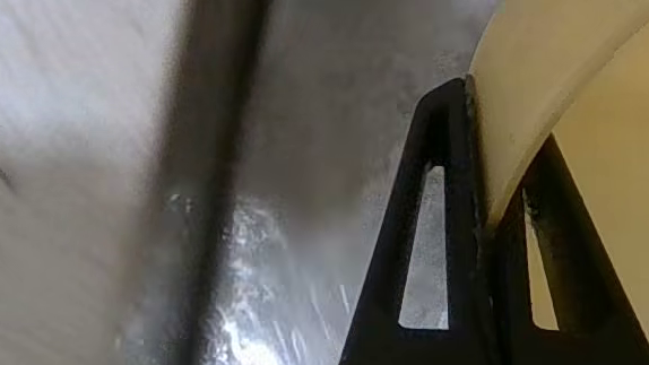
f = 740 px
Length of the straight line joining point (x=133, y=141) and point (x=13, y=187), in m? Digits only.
0.036
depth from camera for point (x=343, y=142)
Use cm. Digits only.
44.4
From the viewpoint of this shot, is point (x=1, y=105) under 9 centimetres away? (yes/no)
no
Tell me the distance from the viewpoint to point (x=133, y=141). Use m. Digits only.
0.225
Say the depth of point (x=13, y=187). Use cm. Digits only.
22.3
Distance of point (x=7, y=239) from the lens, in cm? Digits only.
22.1
